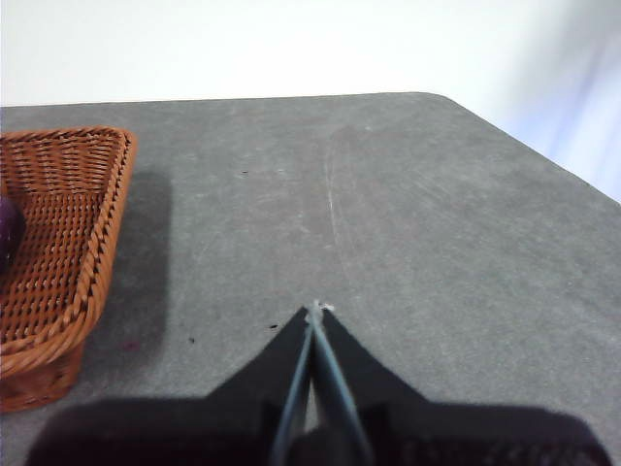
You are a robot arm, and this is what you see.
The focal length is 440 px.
Of point (590, 139) and point (323, 323), the one with the larger depth is point (590, 139).
The vector from point (439, 341) to point (590, 139) has a length of 81.3 cm.
From the viewpoint of this photo, point (433, 172) is 52.1 cm away.
Comparing point (476, 282) and point (366, 141), the smaller distance from the camera belongs to point (476, 282).
The distance from the camera to point (471, 301) is 33.1 cm.
